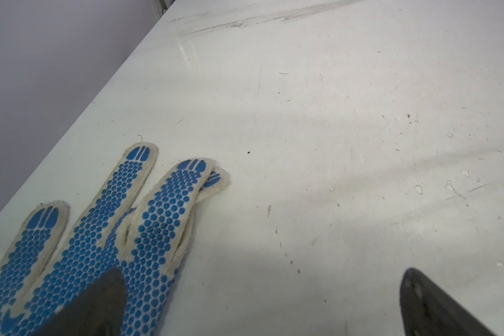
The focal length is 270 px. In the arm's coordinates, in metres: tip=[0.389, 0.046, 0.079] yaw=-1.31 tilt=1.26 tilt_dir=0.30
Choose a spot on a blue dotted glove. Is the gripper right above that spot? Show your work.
Blue dotted glove: pixel (104, 248)
Going straight down, the gripper lands at: (279, 331)
Error right in the image ≈ -0.102 m
Error up in the image ≈ 0.040 m
Image right, in the arm's axes = (cos(yaw), sin(yaw)) = (cos(-1.31), sin(-1.31)) = (0.258, -0.966)
Image up, in the arm's axes = (-sin(yaw), cos(yaw)) = (0.966, 0.258)
Move = error right · image right + error up · image up = -0.102 · (0.258, -0.966) + 0.040 · (0.966, 0.258) = (0.012, 0.109) m
Goal = tip + move = (0.389, 0.046) + (0.012, 0.109) = (0.401, 0.155) m
Length of the move = √(0.012² + 0.109²) = 0.110 m
Lined up (within 0.02 m)? 0.110 ≥ 0.02, so no
